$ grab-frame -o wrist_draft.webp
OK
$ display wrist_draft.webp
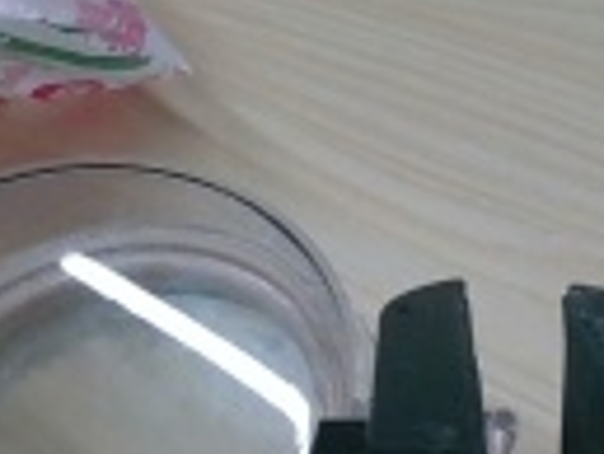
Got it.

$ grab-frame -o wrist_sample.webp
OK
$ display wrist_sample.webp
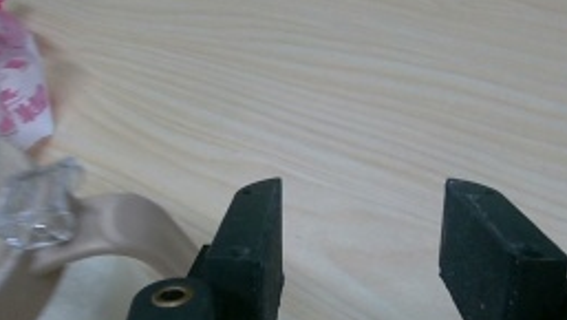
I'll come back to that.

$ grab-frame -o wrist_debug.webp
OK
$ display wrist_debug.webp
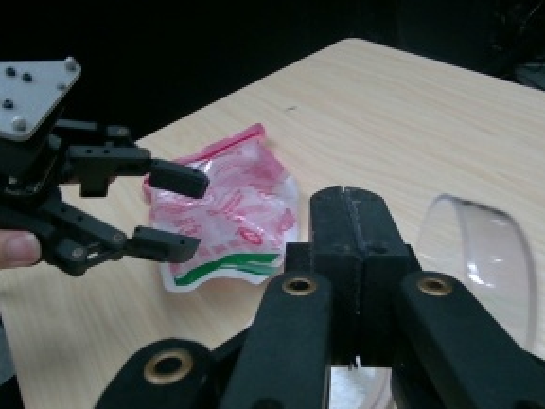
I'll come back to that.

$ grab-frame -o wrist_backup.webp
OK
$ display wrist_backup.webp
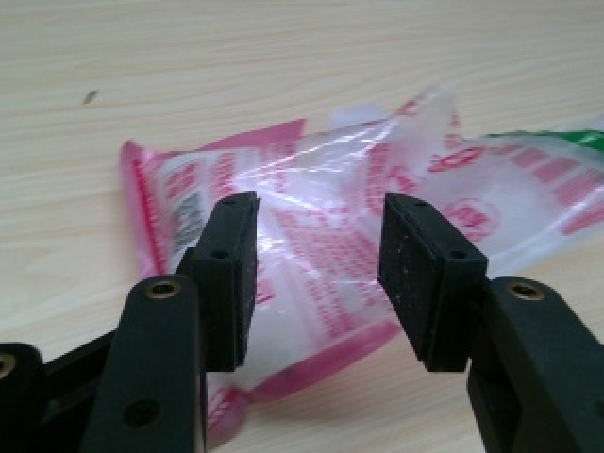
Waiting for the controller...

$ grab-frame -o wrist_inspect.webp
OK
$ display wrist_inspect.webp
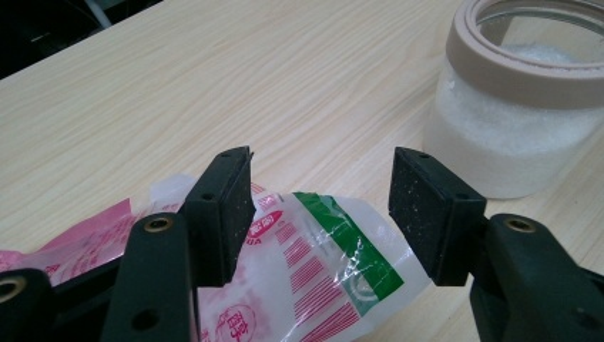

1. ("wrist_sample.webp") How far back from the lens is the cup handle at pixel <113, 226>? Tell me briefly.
12.4 centimeters or so.
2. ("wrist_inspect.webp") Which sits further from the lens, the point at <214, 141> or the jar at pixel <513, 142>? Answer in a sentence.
That would be the point at <214, 141>.
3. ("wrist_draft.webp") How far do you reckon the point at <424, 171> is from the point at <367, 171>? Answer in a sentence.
It comes to 1.6 centimeters.
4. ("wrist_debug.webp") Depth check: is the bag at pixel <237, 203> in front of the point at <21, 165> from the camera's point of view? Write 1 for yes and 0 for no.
0
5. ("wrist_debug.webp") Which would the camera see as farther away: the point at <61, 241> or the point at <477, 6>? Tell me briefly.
Farther: the point at <477, 6>
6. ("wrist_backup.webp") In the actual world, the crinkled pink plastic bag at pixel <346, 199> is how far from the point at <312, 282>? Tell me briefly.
Roughly 4.1 centimeters.
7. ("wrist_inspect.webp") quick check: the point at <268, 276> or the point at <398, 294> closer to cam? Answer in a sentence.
That's the point at <398, 294>.
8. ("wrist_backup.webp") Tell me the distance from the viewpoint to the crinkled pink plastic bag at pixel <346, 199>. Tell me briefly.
Looks like 17.0 centimeters.
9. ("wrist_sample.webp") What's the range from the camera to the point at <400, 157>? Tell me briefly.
Roughly 22.8 centimeters from the viewpoint.
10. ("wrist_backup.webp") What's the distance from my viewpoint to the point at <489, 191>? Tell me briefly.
Somewhere near 15.7 centimeters.
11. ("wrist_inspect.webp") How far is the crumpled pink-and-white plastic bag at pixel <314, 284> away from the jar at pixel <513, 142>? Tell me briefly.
About 11.5 centimeters.
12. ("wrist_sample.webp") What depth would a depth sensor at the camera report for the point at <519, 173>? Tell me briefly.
20.7 centimeters from the camera.
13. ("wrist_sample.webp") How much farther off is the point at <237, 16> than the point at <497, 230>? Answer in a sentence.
The point at <237, 16> is farther by 26.2 centimeters.
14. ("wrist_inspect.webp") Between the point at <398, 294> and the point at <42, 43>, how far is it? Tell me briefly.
About 222.1 centimeters, straight-line.
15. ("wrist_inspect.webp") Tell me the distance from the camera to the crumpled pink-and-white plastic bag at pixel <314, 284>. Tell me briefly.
Maybe 13.2 centimeters.
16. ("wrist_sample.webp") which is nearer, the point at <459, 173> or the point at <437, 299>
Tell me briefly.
Looks like the point at <437, 299>.
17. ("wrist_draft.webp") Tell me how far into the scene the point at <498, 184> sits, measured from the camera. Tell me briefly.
Maybe 27.5 centimeters.
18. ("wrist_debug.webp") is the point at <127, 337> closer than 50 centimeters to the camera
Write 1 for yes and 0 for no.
1
